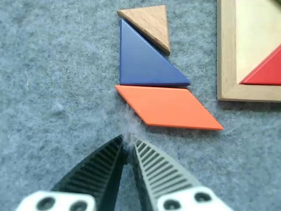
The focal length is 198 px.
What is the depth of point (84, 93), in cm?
13.9
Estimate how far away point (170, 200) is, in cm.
7.3
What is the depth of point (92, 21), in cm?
14.5
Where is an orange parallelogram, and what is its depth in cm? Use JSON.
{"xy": [169, 108], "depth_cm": 12.5}
